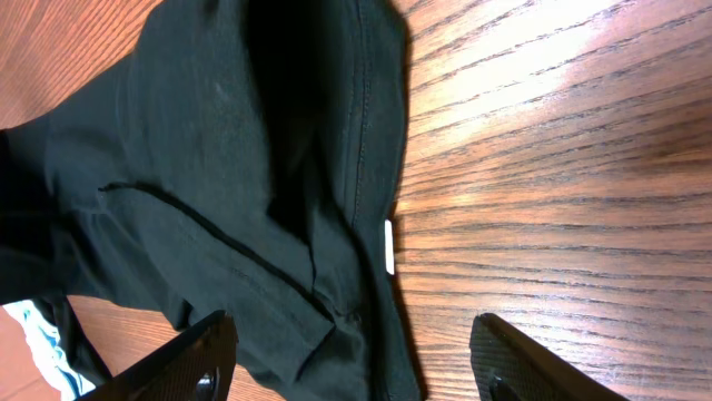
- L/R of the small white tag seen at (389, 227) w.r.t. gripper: right
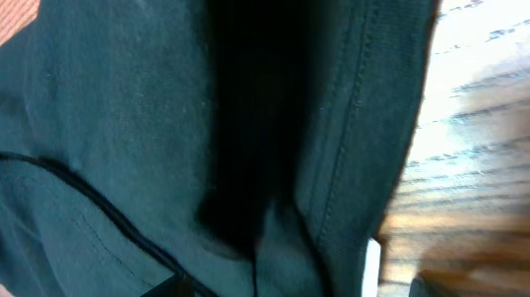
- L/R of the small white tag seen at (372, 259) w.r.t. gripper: right
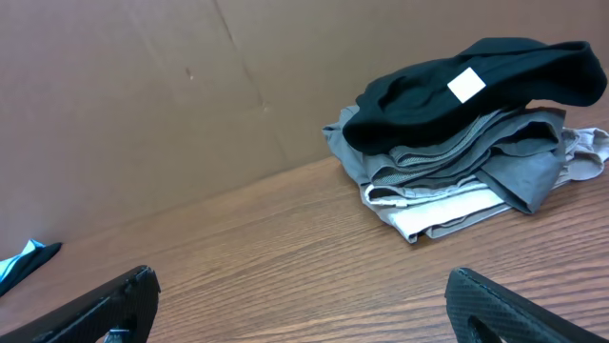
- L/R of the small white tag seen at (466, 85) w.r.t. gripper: right
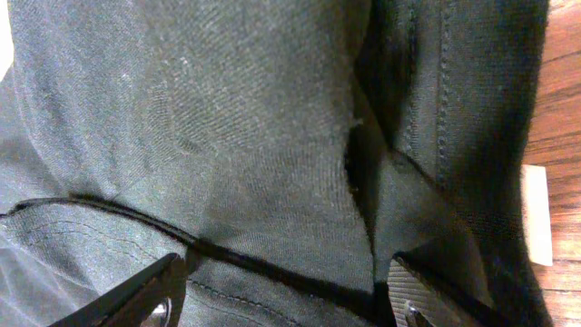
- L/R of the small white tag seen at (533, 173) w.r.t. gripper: right
